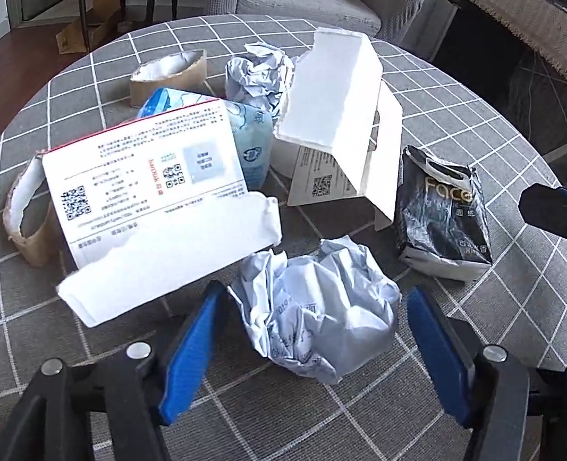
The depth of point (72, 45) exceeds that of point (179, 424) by 102cm.
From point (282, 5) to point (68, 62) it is 101cm.
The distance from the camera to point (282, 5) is 82cm.
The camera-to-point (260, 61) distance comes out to 18cm.
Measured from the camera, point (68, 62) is 109cm away.
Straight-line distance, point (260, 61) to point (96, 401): 19cm.
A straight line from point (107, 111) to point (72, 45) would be 152cm long.
